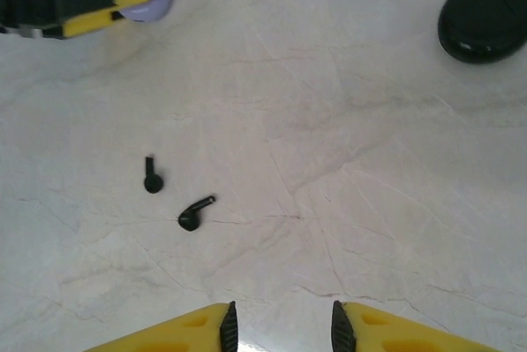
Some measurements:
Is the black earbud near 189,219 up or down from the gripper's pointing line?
Down
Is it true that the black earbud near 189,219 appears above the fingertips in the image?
Yes
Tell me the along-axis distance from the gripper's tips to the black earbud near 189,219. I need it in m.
Around 0.151 m
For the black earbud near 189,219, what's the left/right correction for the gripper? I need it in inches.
2.7 in to the left
